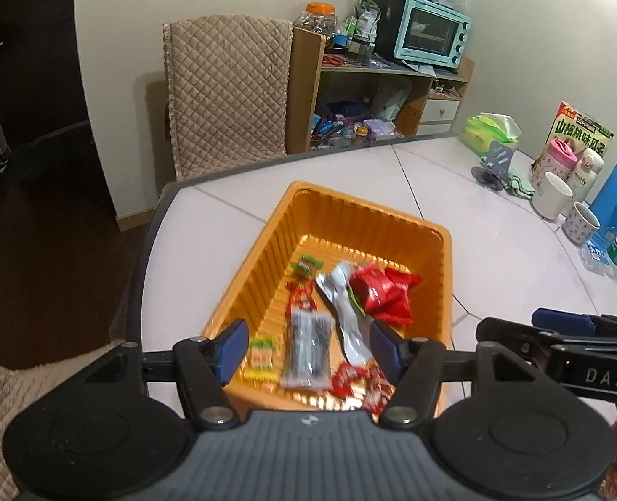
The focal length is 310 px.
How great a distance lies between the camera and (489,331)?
160 millimetres

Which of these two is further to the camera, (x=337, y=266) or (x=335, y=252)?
(x=335, y=252)

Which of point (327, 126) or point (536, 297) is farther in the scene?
point (327, 126)

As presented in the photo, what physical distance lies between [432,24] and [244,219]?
1282 mm

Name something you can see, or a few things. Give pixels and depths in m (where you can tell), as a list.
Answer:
- silver wrapper (347, 314): 0.324 m
- tissue pack (490, 129): 0.666 m
- patterned cup (580, 224)
- pink bottle (555, 161): 0.569 m
- white mug (550, 194): 0.531 m
- orange ribbed tray (426, 251): 0.386 m

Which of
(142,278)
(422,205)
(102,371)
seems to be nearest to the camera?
(102,371)

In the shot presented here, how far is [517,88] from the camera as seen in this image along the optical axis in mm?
1034

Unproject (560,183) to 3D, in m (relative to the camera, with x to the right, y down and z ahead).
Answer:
(0.585, -0.154, 0.543)

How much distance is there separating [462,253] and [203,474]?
0.484m

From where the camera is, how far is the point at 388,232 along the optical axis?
0.392 meters

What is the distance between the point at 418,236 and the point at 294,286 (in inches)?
6.64

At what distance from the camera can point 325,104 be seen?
1.327 meters

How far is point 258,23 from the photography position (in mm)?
819

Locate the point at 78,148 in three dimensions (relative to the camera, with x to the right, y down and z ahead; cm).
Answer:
(-172.8, -76.3, 179.4)

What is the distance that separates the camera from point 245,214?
17.46 inches

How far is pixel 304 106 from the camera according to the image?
0.999m

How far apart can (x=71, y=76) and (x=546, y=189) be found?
2.814 m

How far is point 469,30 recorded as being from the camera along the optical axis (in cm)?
109.1
